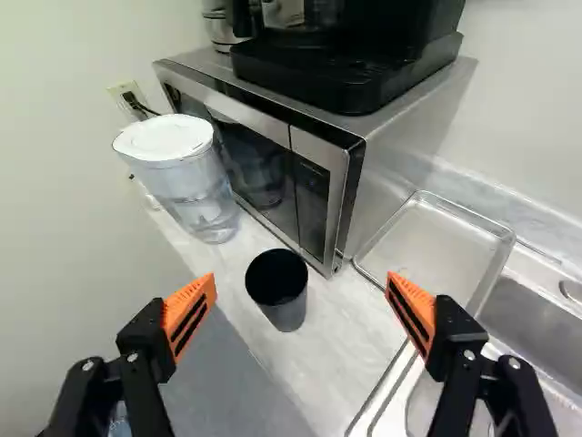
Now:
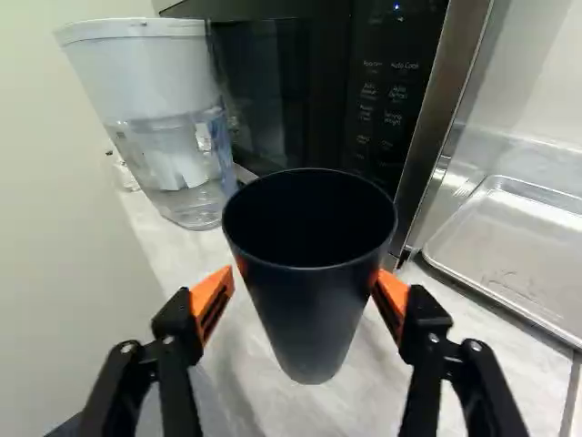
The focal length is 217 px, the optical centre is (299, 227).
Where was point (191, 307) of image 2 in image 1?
on the gripper
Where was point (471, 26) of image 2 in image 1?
[337, 208]
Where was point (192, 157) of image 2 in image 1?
[210, 207]
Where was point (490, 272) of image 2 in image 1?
[390, 269]
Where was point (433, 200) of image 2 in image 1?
[344, 248]
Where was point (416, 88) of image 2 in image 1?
[324, 216]
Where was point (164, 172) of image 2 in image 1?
[192, 216]
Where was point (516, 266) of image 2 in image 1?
[407, 264]
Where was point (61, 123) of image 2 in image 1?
[93, 162]
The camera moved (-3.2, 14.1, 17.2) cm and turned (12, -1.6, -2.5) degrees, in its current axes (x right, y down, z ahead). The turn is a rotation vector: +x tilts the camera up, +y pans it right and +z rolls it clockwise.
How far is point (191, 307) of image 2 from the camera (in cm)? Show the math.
Match in image 1: it moves with the camera, so can't triangulate
Depth by eye: about 12.7 cm
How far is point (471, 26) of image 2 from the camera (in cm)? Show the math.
Match in image 1: (337, 208)
Lens distortion: too large to triangulate
Depth by eye: about 10.8 cm
